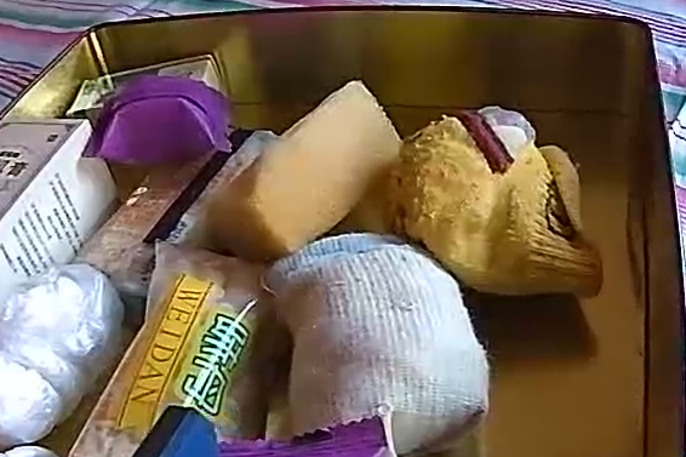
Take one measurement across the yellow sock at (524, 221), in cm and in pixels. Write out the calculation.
Real span ≈ 7.4 cm
Opposite edges: (400, 147), (601, 267)
Apparent span = √((601 - 400)² + (267 - 147)²) = 234 px
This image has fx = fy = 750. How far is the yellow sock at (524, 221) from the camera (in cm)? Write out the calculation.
Depth = focal length · real span / apparent span = 750 · 7.4 / 234 = 23.7 cm
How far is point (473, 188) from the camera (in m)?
0.23
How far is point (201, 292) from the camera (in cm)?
21.4
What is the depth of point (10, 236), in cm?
22.7
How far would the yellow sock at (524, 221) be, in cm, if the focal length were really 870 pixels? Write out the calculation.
Depth = focal length · real span / apparent span = 870 · 7.4 / 234 = 27.5 cm
